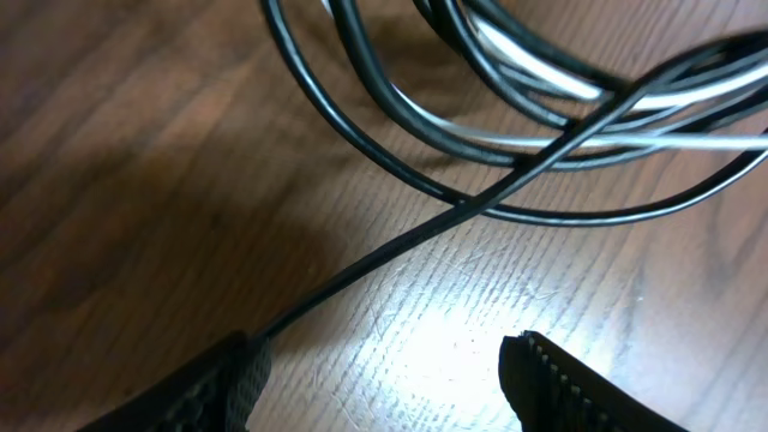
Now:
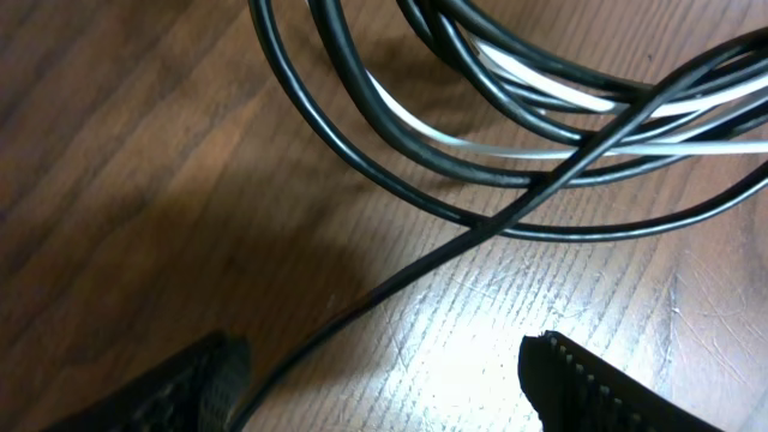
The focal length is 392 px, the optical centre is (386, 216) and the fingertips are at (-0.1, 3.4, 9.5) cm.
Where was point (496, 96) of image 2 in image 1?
[490, 77]
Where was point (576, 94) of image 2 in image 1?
[565, 79]
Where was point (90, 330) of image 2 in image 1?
[68, 278]
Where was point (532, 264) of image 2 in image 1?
[508, 246]
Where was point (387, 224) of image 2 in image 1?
[372, 197]
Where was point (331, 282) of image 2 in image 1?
[314, 249]
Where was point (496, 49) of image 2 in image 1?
[494, 29]
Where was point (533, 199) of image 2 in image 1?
[518, 179]
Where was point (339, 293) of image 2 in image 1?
[320, 260]
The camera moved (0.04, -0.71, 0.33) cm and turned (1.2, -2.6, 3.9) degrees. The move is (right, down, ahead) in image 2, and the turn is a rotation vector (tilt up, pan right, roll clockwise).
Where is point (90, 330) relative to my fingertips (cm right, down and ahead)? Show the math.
Same point in image 1: (68, 278)
Lens distortion: small
With the camera's turn undone = (68, 278) rotated by (-1.2, 2.6, -3.9) degrees = (100, 304)
Disparity in y = 304 − 330 = -26 px
Pixels from centre = 304 − 216 = 88 px
Depth = (focal length × move down − pixels from centre × move ahead) ÷ disparity = (392 × (-0.71) − 88 × 0.33) ÷ (-26) = (-278.32 − 29.04) ÷ (-26) = -307.36 ÷ (-26) = 11.8 cm
Right of the camera ≈ -9.1 cm
Down from the camera ≈ 3.5 cm
Offset = (right, down, depth) − fingertips = (-9.1, 3.5, 11.8) − (-0.1, 3.4, 9.5) = (-9.0, 0.1, 2.3) cm
Between the fingers? no
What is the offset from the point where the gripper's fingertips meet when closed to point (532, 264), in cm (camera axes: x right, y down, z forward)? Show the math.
Same point in image 1: (508, 246)
Lens distortion: small
With the camera's turn undone = (508, 246) rotated by (-1.2, 2.6, -3.9) degrees = (530, 246)
Disparity in y = 246 − 264 = -18 px
Pixels from centre = 246 − 216 = 30 px
Depth = (focal length × move down − pixels from centre × move ahead) ÷ disparity = (392 × (-0.71) − 30 × 0.33) ÷ (-18) = (-278.32 − 9.9) ÷ (-18) = -288.22 ÷ (-18) = 16.0 cm
Right of the camera = (x − centre x) × depth ÷ focal length = (532 − 386) × 16.0 ÷ 392 = 6.0 cm
Down from the camera = (y − centre y) × depth ÷ focal length = (264 − 216) × 16.0 ÷ 392 = 2.0 cm
Offset = (right, down, depth) − fingertips = (6.0, 2.0, 16.0) − (-0.1, 3.4, 9.5) = (6.1, -1.4, 6.5) cm
Between the fingers? no
